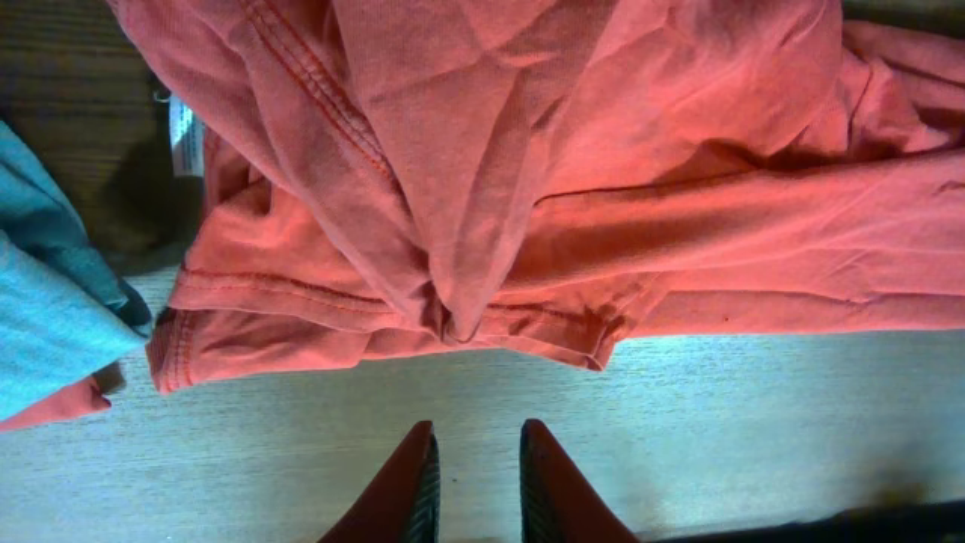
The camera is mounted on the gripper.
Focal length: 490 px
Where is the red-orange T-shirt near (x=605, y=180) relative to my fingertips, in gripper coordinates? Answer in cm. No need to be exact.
You'd move 5 centimeters right, 2 centimeters up and 12 centimeters forward.
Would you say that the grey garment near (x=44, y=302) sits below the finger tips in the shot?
No.
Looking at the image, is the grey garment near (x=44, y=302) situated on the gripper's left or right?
I'd say left.
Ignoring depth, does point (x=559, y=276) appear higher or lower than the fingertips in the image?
Point (x=559, y=276) is higher in the image.
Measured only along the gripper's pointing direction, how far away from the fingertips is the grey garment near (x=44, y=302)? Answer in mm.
The grey garment near (x=44, y=302): 53 millimeters.
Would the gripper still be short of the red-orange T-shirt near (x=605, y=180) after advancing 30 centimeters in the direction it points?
No
